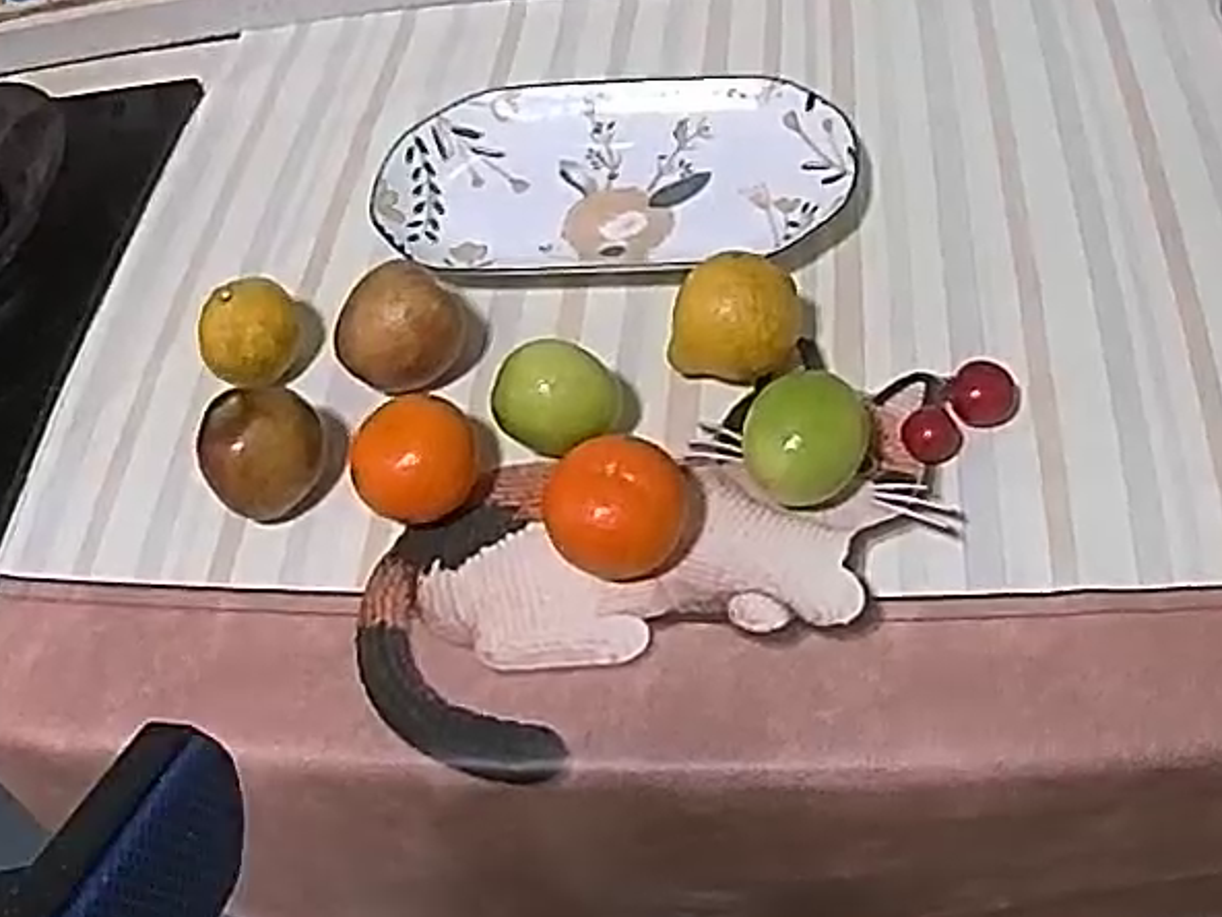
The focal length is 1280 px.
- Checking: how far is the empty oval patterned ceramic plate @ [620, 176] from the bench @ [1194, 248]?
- approximately 32.8 cm
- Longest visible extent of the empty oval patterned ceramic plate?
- approximately 28.9 cm
